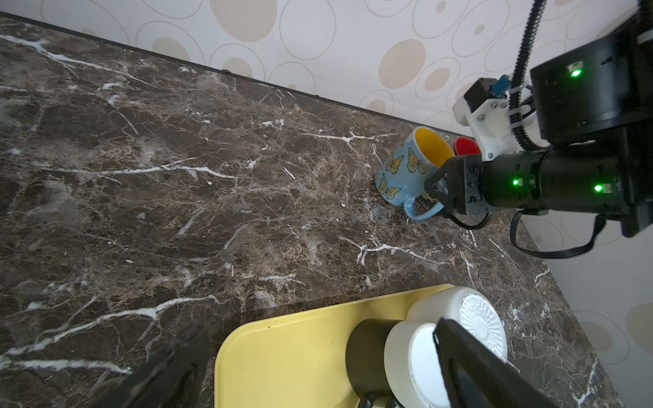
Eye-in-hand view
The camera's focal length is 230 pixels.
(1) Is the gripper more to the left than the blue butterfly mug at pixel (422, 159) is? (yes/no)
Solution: Yes
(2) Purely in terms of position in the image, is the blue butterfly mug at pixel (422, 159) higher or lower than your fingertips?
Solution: Higher
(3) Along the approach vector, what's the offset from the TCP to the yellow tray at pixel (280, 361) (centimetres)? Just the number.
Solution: 9.1
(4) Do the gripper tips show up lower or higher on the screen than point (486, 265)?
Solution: Lower
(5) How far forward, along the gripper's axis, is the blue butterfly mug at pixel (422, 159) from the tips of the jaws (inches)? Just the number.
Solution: 10.7
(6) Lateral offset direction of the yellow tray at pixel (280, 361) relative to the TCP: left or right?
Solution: left
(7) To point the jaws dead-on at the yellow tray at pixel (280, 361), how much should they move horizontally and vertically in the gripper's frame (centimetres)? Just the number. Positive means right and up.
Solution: [-4.6, -16.9]
